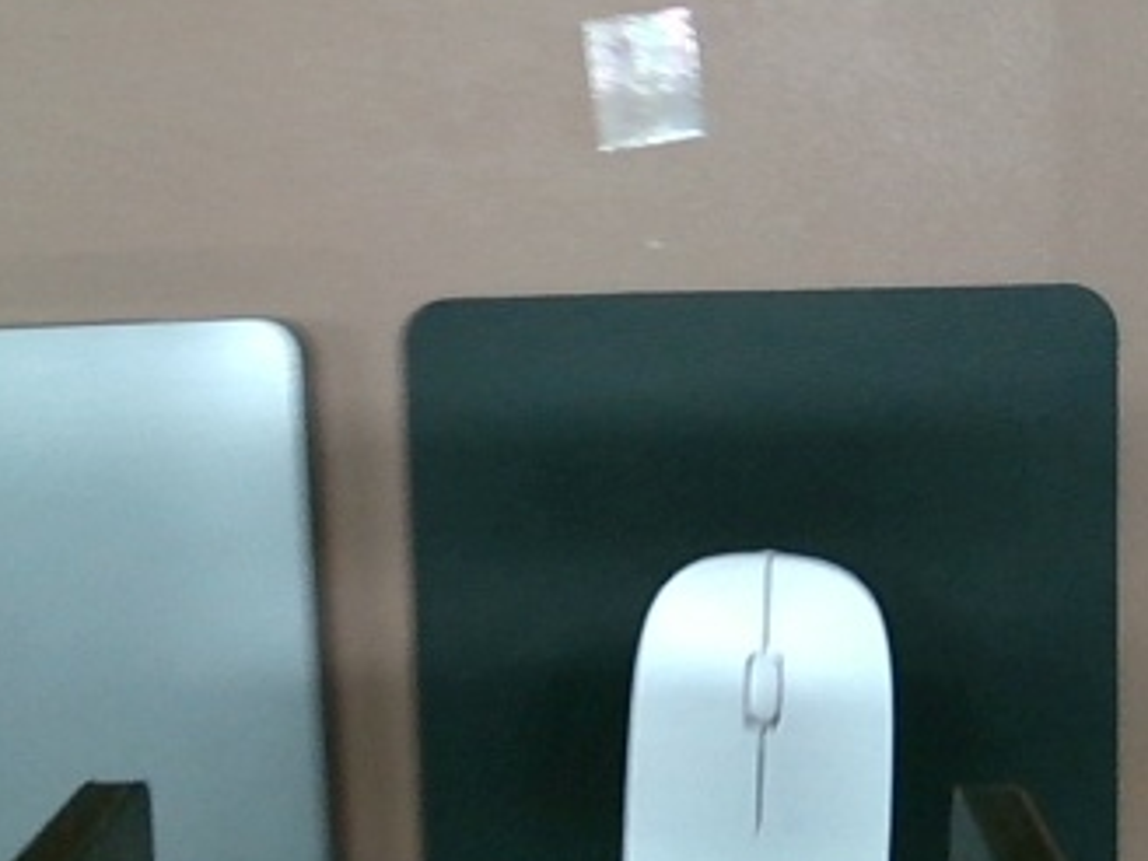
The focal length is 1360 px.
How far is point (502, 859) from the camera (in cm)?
31.9
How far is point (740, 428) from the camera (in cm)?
31.0
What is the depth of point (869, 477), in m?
0.309
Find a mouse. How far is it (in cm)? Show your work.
Location: (757, 771)
Endpoints: (626, 796), (892, 802)
Apparent span = sqrt((892 - 626)**2 + (802 - 796)**2) = 266 px
True span ~ 6.0 cm
Distance = focal length * true span / apparent span = 1360 * 6.0 / 266 = 30.7 cm
